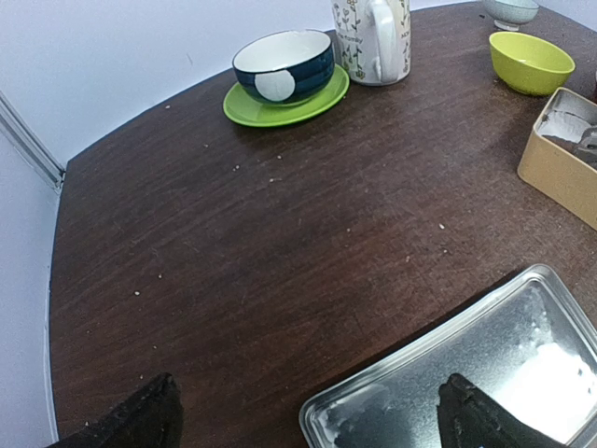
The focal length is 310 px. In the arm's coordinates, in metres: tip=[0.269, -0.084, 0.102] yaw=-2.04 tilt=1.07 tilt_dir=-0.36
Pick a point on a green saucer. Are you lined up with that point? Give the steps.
Green saucer: pixel (245, 111)
Going straight down, the gripper lands at: (339, 411)
Gap right in the image ≈ -0.086 m
Gap up in the image ≈ 0.294 m
Image right, in the arm's axes = (cos(yaw), sin(yaw)) = (cos(-2.04), sin(-2.04)) = (-0.452, -0.892)
Image up, in the arm's axes = (-sin(yaw), cos(yaw)) = (0.892, -0.452)
Move = gap right × image right + gap up × image up = -0.086 × (-0.452, -0.892) + 0.294 × (0.892, -0.452) = (0.301, -0.056) m
Target = tip + move = (0.269, -0.084) + (0.301, -0.056) = (0.570, -0.140) m
Distance to move = √(0.301² + (-0.056)²) = 0.306 m
Lined up (within 0.02 m)? 0.306 ≥ 0.02, so no
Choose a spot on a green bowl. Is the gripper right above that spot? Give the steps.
Green bowl: pixel (535, 67)
Going straight down, the gripper lands at: (339, 411)
Gap right in the image ≈ 0.240 m
Gap up in the image ≈ 0.273 m
Image right, in the arm's axes = (cos(yaw), sin(yaw)) = (cos(-2.04), sin(-2.04)) = (-0.452, -0.892)
Image up, in the arm's axes = (-sin(yaw), cos(yaw)) = (0.892, -0.452)
Move = gap right × image right + gap up × image up = 0.240 × (-0.452, -0.892) + 0.273 × (0.892, -0.452) = (0.135, -0.337) m
Target = tip + move = (0.269, -0.084) + (0.135, -0.337) = (0.404, -0.421) m
Distance to move = √(0.135² + (-0.337)²) = 0.363 m
Lined up (within 0.02 m)? 0.363 ≥ 0.02, so no
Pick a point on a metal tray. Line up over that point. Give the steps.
Metal tray: pixel (523, 343)
Going straight down, the gripper lands at: (339, 411)
Gap right in the image ≈ 0.122 m
Gap up in the image ≈ 0.026 m
Image right, in the arm's axes = (cos(yaw), sin(yaw)) = (cos(-2.04), sin(-2.04)) = (-0.452, -0.892)
Image up, in the arm's axes = (-sin(yaw), cos(yaw)) = (0.892, -0.452)
Move = gap right × image right + gap up × image up = 0.122 × (-0.452, -0.892) + 0.026 × (0.892, -0.452) = (-0.032, -0.121) m
Target = tip + move = (0.269, -0.084) + (-0.032, -0.121) = (0.237, -0.205) m
Distance to move = √((-0.032)² + (-0.121)²) = 0.125 m
Lined up to begin with (within 0.02 m)? 0.125 ≥ 0.02, so no
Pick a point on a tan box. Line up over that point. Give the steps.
Tan box: pixel (548, 167)
Going straight down, the gripper lands at: (339, 411)
Gap right in the image ≈ 0.184 m
Gap up in the image ≈ 0.147 m
Image right, in the arm's axes = (cos(yaw), sin(yaw)) = (cos(-2.04), sin(-2.04)) = (-0.452, -0.892)
Image up, in the arm's axes = (-sin(yaw), cos(yaw)) = (0.892, -0.452)
Move = gap right × image right + gap up × image up = 0.184 × (-0.452, -0.892) + 0.147 × (0.892, -0.452) = (0.048, -0.231) m
Target = tip + move = (0.269, -0.084) + (0.048, -0.231) = (0.317, -0.315) m
Distance to move = √(0.048² + (-0.231)²) = 0.236 m
Lined up to begin with (within 0.02 m)? 0.236 ≥ 0.02, so no
